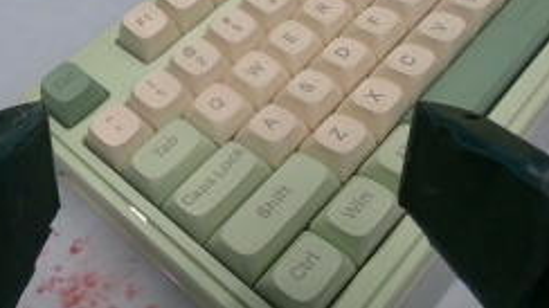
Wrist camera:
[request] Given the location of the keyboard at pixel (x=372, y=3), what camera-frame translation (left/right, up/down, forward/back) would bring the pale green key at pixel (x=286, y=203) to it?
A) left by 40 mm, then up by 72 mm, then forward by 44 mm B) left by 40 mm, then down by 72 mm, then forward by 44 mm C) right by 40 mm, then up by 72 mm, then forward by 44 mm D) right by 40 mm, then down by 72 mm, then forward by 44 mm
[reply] C
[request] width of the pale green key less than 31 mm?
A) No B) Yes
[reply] B
